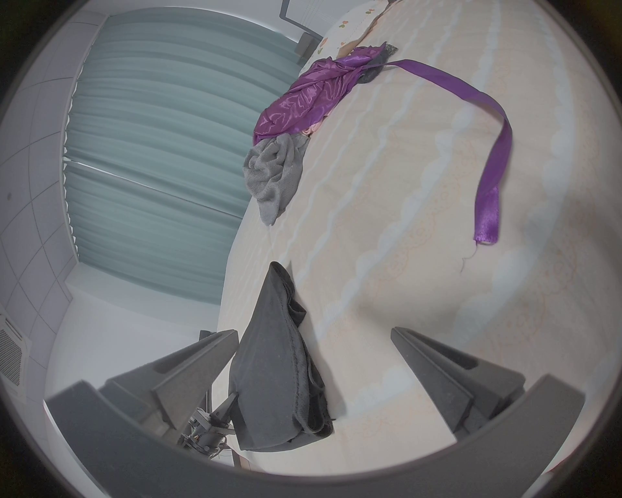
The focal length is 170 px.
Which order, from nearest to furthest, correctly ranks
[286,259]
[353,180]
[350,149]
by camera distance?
[353,180] → [350,149] → [286,259]

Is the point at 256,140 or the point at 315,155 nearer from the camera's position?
the point at 315,155

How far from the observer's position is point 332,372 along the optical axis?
0.399 ft

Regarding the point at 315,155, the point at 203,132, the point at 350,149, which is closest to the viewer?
the point at 350,149

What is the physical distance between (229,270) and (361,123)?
45.48 inches

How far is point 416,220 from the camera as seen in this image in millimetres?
101

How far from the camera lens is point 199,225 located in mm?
1589

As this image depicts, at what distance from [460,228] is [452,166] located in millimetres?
45

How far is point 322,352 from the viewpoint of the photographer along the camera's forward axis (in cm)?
14.1

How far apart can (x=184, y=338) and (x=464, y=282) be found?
288.1 cm

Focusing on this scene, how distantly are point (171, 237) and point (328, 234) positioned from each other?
2.113 metres

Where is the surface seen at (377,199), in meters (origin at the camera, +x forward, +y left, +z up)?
(0.137, -0.058, 0.043)

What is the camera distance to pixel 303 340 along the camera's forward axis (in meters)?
0.159

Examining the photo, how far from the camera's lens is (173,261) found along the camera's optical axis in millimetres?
1745

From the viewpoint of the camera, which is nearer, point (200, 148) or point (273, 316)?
point (273, 316)

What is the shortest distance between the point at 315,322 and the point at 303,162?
0.324 m

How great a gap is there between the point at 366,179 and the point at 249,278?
0.419 meters

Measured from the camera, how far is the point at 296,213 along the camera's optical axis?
0.943 feet

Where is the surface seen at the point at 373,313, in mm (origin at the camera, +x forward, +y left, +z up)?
(111, -44, -45)

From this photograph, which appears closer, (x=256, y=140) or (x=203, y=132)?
(x=256, y=140)

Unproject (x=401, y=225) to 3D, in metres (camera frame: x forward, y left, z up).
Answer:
(0.110, -0.065, 0.017)

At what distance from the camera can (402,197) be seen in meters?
0.115

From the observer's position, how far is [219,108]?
3.315 feet
